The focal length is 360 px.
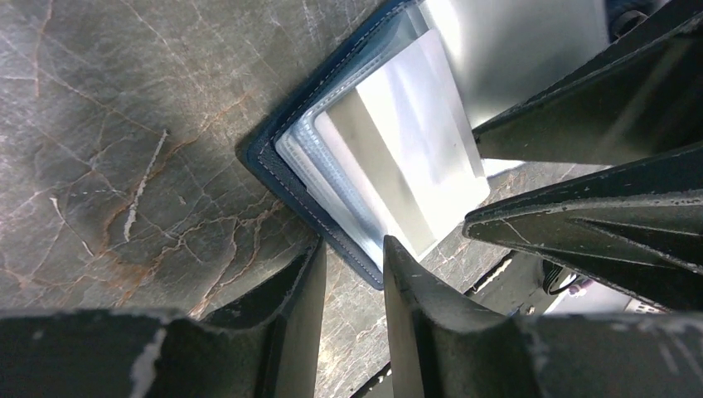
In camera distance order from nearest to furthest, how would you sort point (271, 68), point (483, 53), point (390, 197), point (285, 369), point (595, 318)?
point (595, 318) < point (285, 369) < point (271, 68) < point (390, 197) < point (483, 53)

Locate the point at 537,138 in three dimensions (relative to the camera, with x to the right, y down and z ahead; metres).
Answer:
(0.075, -0.026, 0.148)

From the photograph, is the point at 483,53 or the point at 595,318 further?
the point at 483,53

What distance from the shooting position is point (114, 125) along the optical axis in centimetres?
9.5

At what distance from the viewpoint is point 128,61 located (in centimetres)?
9.3

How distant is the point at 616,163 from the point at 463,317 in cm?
12.6

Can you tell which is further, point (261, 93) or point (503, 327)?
point (261, 93)

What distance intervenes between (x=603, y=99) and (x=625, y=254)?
0.06 meters

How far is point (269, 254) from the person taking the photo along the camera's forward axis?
13.9 cm

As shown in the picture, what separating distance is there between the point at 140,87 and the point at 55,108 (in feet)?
0.06

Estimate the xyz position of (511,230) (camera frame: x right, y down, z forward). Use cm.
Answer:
(5.3, 1.1, 12.4)

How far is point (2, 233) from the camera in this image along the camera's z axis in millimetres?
88

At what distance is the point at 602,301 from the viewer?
0.50 meters

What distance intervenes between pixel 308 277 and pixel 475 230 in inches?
2.55

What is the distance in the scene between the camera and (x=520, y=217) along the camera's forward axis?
116 millimetres

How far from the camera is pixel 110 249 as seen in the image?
0.10 meters

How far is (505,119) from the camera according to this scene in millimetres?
146

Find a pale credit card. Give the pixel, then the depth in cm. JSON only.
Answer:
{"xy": [415, 158], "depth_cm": 14.3}
